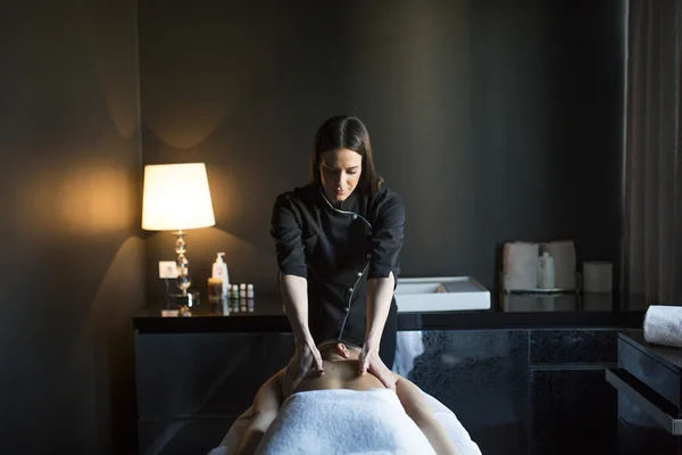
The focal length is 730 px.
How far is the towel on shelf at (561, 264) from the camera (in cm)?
328.7
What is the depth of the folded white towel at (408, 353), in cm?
282.4
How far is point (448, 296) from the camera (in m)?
2.869
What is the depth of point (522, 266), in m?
3.275
